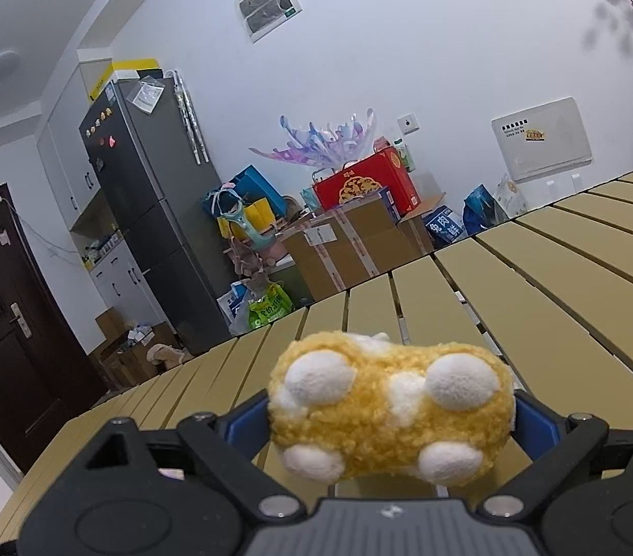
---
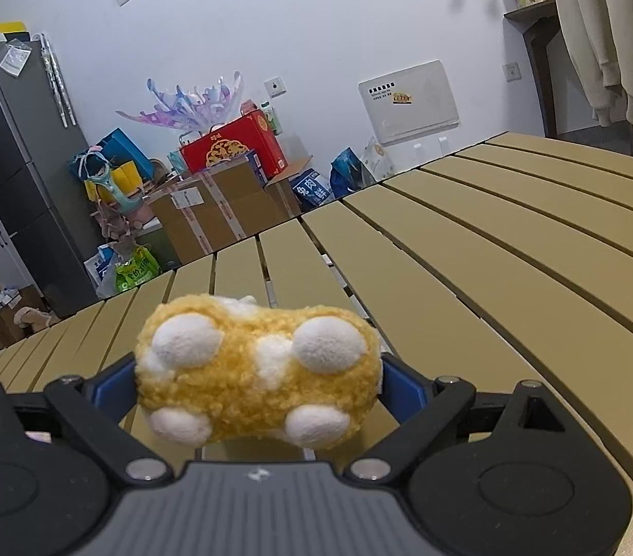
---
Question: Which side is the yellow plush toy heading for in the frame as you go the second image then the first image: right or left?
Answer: right

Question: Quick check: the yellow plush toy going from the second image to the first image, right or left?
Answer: right

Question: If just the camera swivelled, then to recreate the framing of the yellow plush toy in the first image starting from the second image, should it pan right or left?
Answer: left

